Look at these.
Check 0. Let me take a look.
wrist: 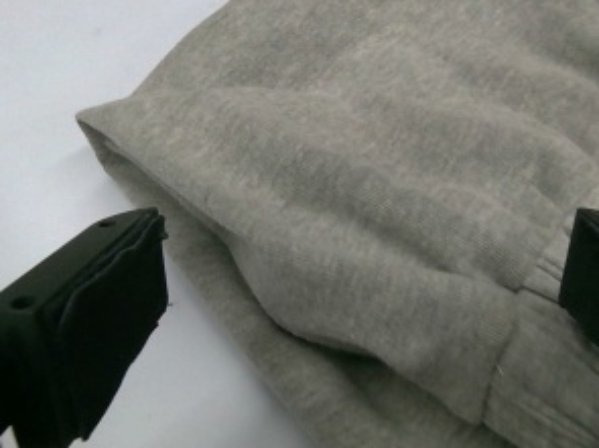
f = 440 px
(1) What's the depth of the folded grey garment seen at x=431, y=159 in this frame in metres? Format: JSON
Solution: {"result_m": 0.128}
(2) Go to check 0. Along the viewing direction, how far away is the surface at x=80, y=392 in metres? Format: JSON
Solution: {"result_m": 0.067}
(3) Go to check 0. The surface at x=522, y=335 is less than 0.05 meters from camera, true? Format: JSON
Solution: {"result": false}
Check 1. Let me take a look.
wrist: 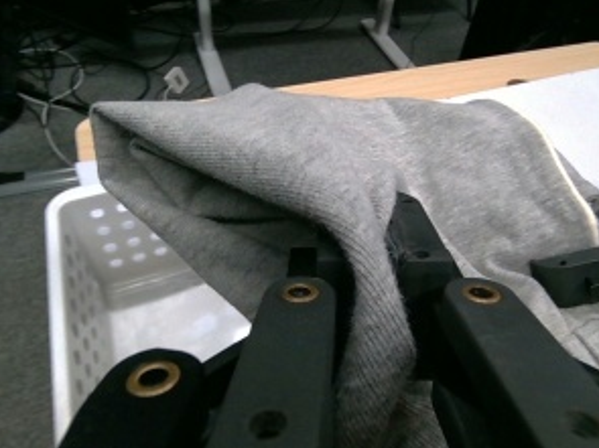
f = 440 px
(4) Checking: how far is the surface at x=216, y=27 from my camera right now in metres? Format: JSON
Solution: {"result_m": 2.011}
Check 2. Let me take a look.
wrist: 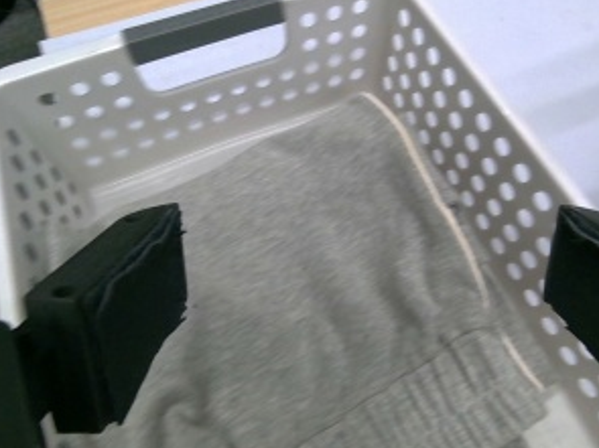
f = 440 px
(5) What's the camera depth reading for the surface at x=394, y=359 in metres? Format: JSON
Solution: {"result_m": 0.188}
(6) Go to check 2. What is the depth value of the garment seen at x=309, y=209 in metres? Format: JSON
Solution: {"result_m": 0.238}
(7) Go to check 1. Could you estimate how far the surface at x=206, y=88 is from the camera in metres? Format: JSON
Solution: {"result_m": 1.729}
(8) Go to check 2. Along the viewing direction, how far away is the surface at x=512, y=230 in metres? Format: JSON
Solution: {"result_m": 0.201}
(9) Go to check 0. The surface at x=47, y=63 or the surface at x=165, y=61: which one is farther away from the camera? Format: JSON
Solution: {"result": "surface at x=47, y=63"}
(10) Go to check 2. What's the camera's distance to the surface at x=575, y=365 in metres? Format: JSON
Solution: {"result_m": 0.191}
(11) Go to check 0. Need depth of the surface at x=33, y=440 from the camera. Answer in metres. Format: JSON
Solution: {"result_m": 0.066}
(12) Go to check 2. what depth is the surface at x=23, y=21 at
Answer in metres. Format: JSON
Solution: {"result_m": 1.424}
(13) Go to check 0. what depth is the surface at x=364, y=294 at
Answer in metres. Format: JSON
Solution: {"result_m": 0.088}
